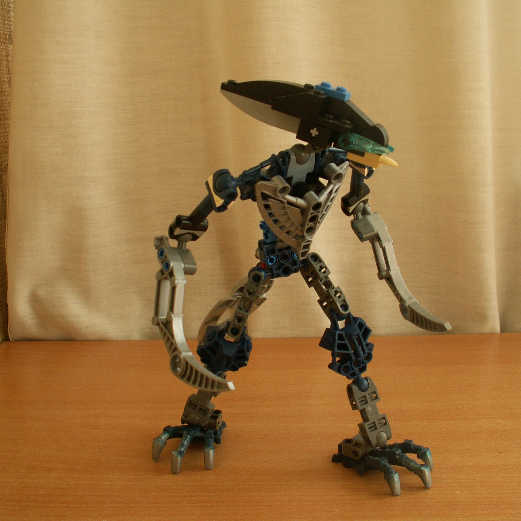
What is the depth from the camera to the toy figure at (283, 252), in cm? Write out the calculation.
Edges: (338, 86), (338, 461)
Actual span across the line of sight ~ 20.2 cm
Span in pixels = 461 - 86 = 375 px
Focal length ~ 700 px
Distance from the camera = focal length * actual span / span in pixels = 700 * 20.2 / 375 = 37.7 cm
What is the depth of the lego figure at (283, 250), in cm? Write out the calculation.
Edges: (338, 86), (338, 463)
Actual span across the line of sight ~ 20.4 cm
Span in pixels = 463 - 86 = 377 px
Distance from the camera = focal length * actual span / span in pixels = 700 * 20.4 / 377 = 37.9 cm
